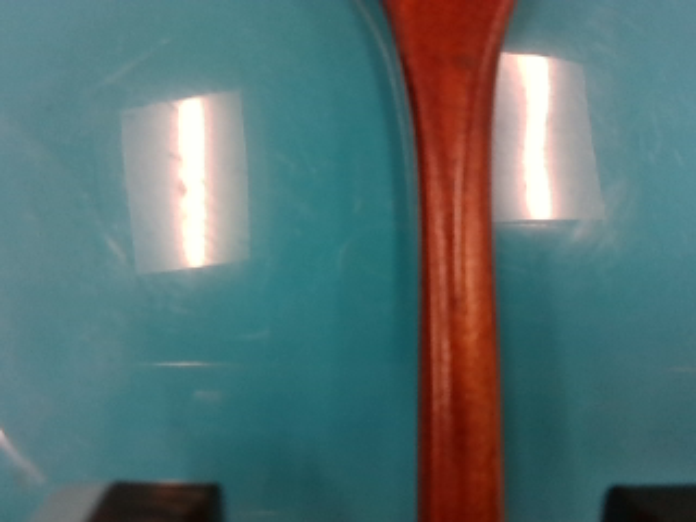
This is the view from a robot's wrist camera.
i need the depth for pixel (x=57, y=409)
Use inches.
3.0 inches
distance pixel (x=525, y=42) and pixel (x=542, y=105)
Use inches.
0.3 inches
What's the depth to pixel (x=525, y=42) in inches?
3.2 inches
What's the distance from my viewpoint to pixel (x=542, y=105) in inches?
3.2 inches
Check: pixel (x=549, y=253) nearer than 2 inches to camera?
no
